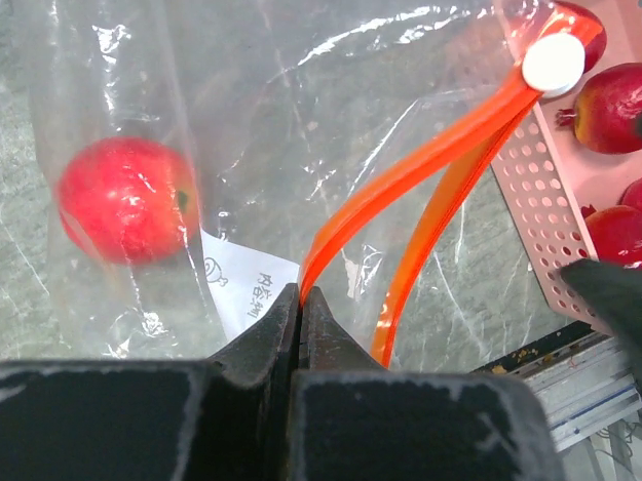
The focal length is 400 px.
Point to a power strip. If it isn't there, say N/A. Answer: N/A
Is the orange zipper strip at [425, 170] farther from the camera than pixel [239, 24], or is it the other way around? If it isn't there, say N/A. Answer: pixel [239, 24]
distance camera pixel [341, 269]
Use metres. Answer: 0.334
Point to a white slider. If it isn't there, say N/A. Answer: [554, 64]
